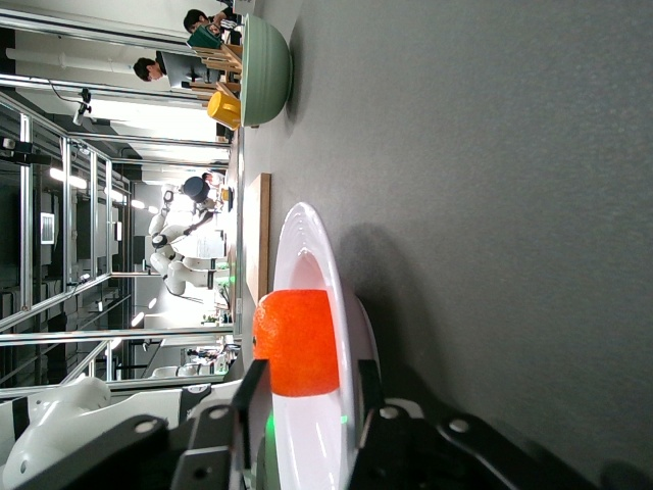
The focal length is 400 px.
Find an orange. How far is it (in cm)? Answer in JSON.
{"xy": [296, 341], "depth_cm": 19.2}
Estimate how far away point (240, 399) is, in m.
0.130
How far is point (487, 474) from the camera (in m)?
0.090
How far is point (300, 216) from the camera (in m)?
0.243
